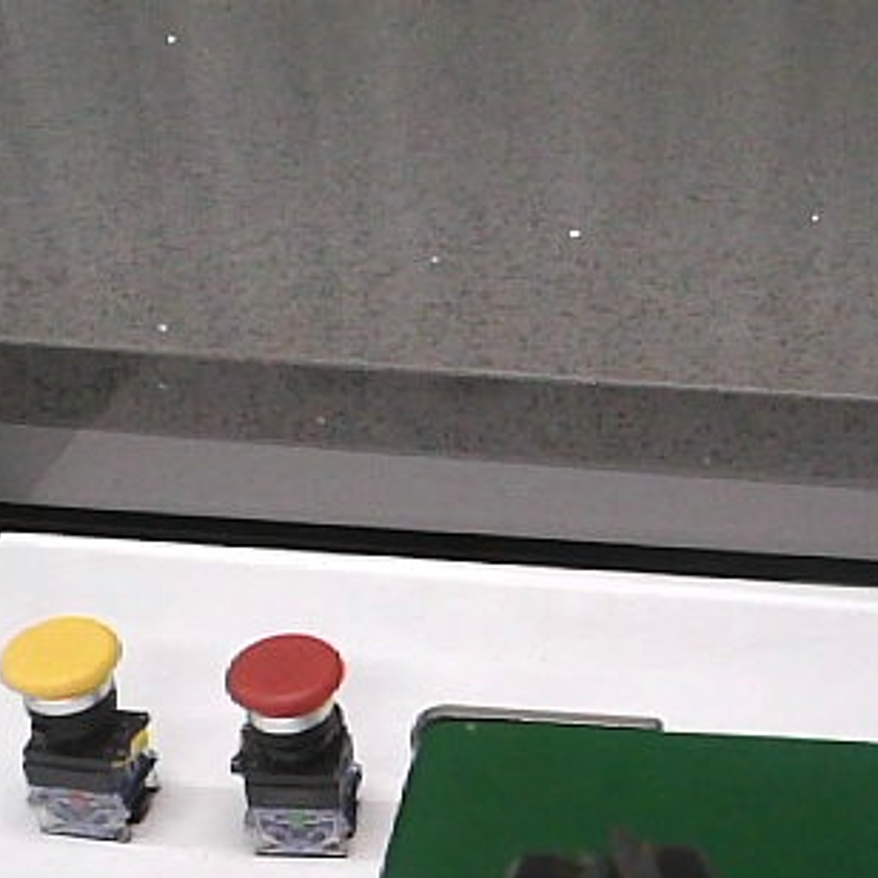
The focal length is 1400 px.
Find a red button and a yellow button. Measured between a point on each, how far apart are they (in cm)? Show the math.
Red button: pixel (283, 677), depth: about 46.6 cm
Yellow button: pixel (61, 657), depth: about 47.1 cm
Gap across the image: about 7.5 cm
Depth gap = 47.1 - 46.6 = 0.5 cm
Straight-line distance = sqrt(gap across the image^2 + depth gap^2) = sqrt(7.5^2 + 0.5^2) = 7.5 cm
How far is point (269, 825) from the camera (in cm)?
49.3
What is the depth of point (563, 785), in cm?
43.4
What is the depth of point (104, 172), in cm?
76.7
